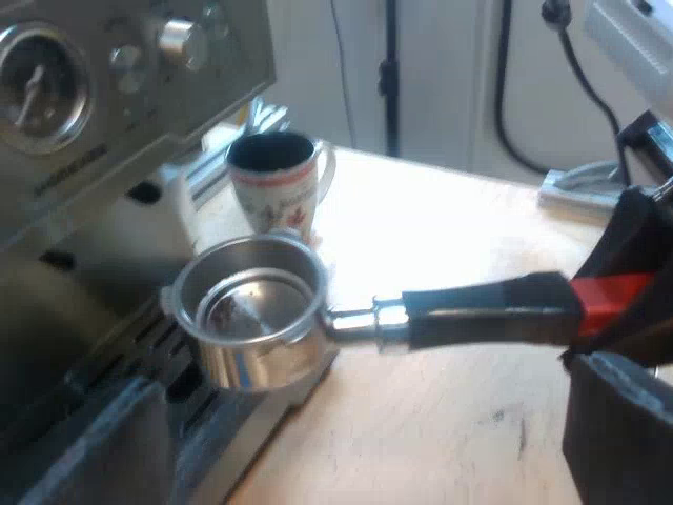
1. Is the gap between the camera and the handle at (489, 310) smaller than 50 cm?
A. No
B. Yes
B
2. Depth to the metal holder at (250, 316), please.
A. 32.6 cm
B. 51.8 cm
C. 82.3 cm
A
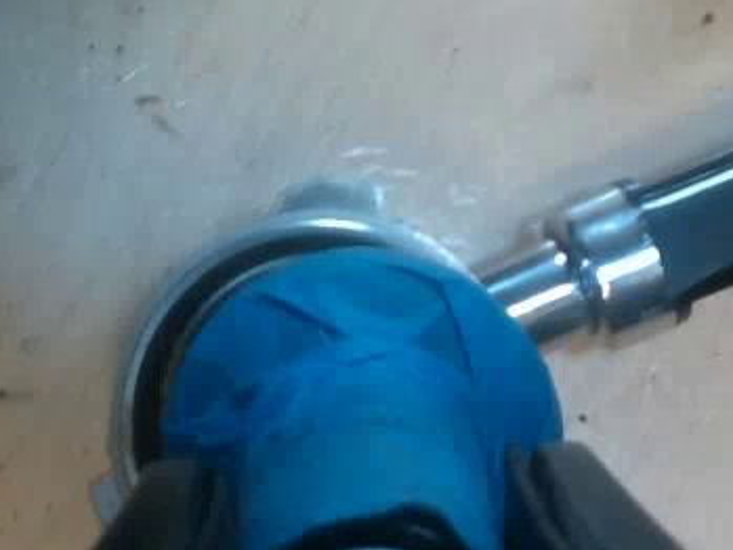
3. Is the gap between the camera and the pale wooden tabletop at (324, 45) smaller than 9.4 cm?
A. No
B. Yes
A
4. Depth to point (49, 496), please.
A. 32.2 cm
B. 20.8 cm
B
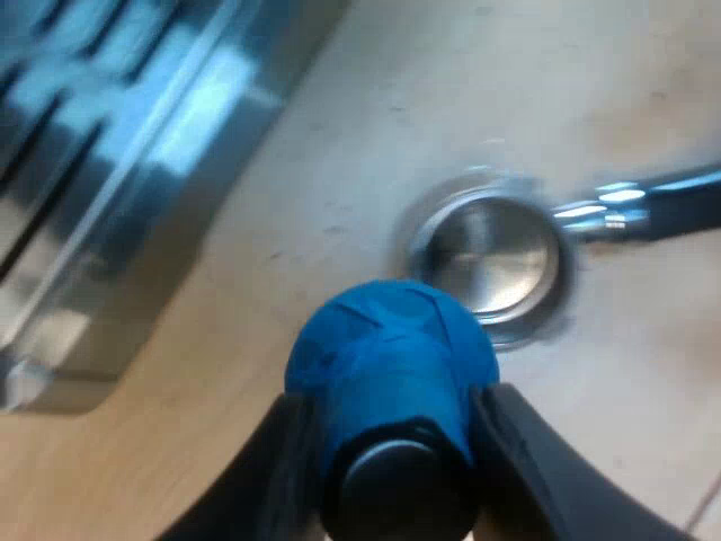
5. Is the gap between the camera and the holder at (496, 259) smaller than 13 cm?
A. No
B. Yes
A
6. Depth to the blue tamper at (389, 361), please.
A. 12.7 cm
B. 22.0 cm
A
